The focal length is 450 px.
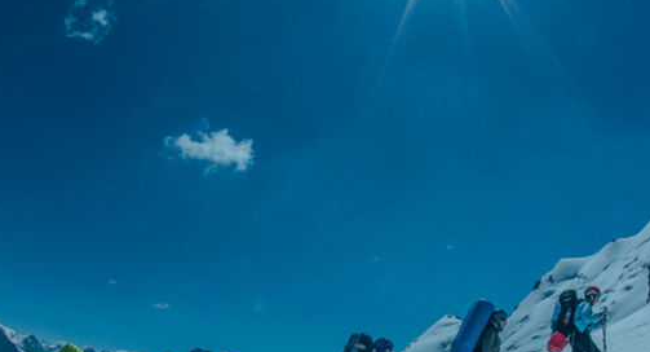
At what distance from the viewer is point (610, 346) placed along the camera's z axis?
16.5 m

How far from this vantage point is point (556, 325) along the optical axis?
31.9ft

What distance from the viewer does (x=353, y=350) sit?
369 inches

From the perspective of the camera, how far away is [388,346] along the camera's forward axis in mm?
9280

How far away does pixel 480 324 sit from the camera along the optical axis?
9.16m

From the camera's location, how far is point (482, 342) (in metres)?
9.09

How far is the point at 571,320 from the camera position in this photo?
946cm

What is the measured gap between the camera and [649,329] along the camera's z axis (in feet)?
56.4
